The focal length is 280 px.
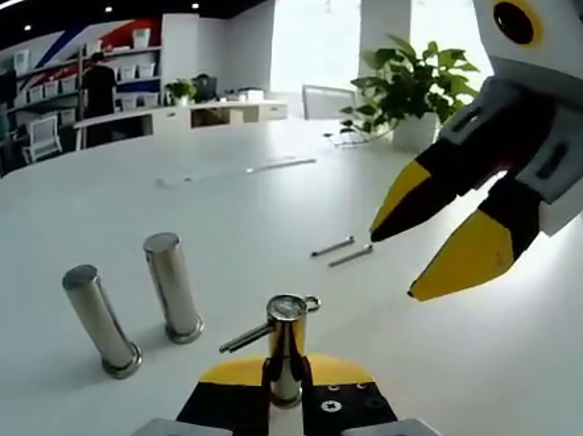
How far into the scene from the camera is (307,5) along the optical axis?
121.84 inches

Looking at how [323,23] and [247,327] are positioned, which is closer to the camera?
[247,327]

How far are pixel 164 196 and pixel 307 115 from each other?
1.392m

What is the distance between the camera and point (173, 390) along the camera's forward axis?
11.6 cm

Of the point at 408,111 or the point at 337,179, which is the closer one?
the point at 337,179

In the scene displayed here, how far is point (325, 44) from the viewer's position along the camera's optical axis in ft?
10.124

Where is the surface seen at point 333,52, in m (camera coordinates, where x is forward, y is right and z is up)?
(3.033, 0.536, 2.084)

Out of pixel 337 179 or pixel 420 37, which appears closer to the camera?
pixel 337 179

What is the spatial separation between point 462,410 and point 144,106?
530.1 cm

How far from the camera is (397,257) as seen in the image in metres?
0.246

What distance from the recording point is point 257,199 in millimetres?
349

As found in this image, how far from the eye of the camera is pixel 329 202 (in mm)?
354

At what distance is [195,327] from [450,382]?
15.9cm

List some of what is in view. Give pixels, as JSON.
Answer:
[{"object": "cotter pin", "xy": [259, 333]}]

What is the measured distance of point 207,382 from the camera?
0.250 ft

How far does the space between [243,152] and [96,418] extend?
563mm

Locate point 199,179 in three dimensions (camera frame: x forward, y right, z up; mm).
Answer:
(416, -142, 61)

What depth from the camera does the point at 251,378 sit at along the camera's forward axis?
0.081 metres
